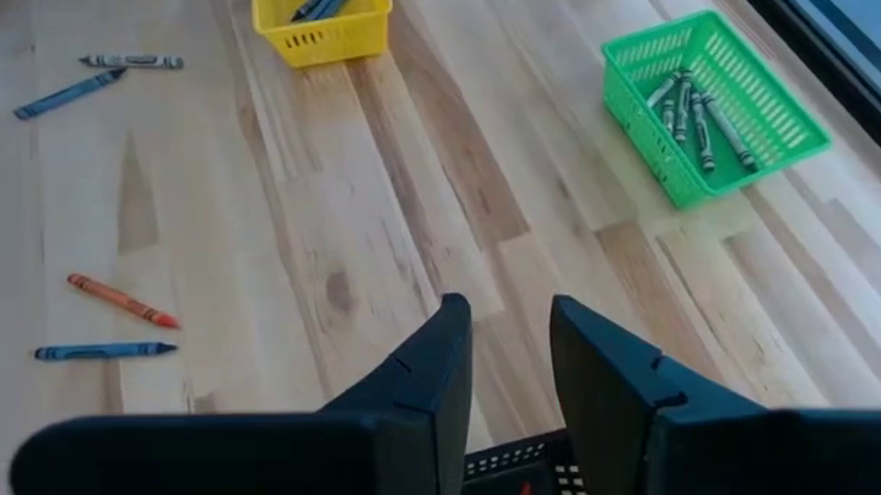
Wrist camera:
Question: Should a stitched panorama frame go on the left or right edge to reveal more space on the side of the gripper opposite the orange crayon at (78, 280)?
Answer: right

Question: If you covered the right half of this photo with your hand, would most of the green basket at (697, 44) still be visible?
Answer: no

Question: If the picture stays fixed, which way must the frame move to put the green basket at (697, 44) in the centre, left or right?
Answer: right

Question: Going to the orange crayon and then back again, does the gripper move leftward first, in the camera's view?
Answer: yes

